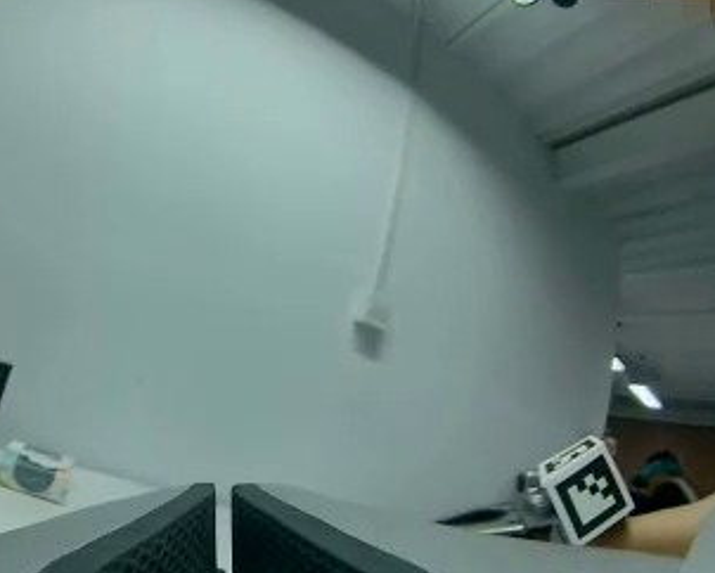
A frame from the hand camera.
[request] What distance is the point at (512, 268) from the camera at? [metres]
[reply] 1.532 metres, roughly.
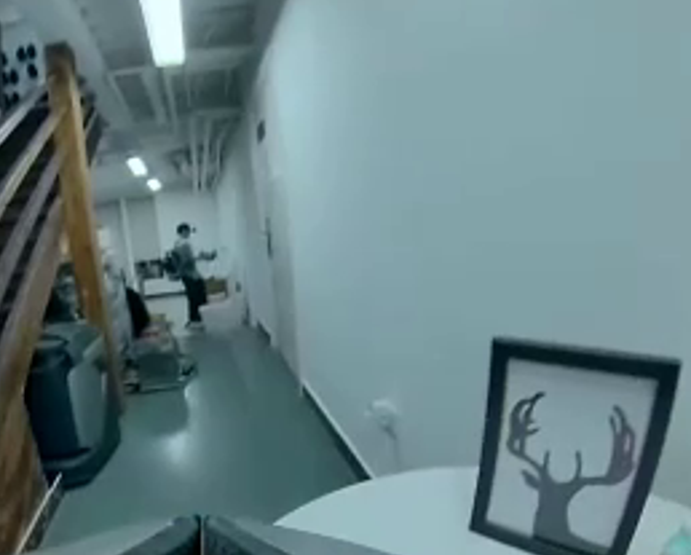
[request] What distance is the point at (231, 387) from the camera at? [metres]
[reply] 2.706 metres, roughly.
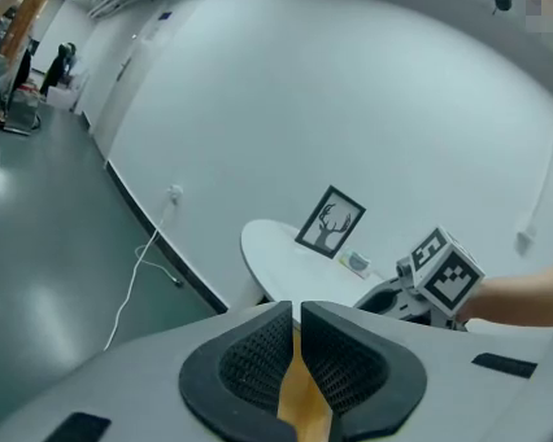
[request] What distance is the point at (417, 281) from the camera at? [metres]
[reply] 0.182 metres, roughly.
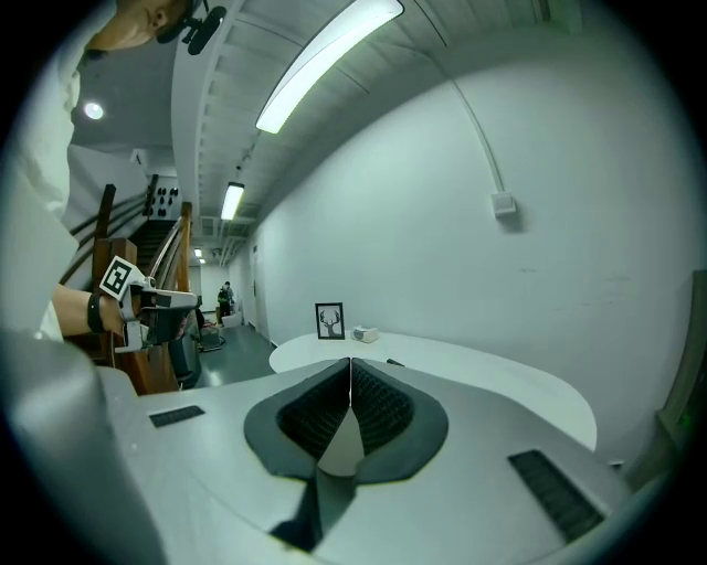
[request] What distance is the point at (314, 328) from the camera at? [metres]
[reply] 1.528 metres, roughly.
